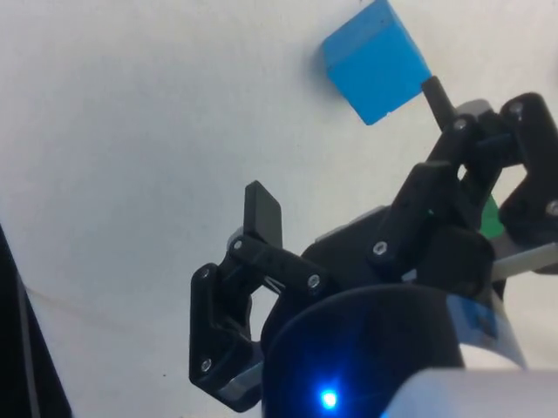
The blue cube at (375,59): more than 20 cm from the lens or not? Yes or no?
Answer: Yes.
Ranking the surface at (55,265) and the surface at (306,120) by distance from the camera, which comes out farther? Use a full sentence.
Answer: Of the surface at (55,265) and the surface at (306,120), the one farther from the camera is the surface at (55,265).
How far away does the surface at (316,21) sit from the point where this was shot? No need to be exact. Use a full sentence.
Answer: The camera sees the surface at (316,21) at a depth of 36 cm.
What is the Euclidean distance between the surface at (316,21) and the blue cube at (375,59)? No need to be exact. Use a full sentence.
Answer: The surface at (316,21) and the blue cube at (375,59) sit about 6 cm from each other.
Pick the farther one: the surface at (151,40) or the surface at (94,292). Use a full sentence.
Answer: Of the surface at (151,40) and the surface at (94,292), the one sitting further away is the surface at (94,292).
